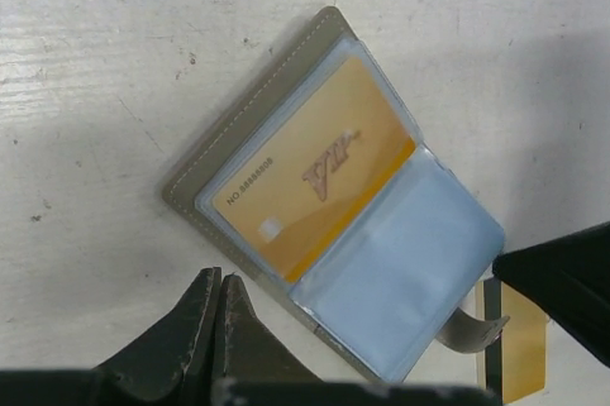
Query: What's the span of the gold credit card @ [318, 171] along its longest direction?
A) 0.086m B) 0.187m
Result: A
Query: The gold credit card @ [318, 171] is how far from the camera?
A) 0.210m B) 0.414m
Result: A
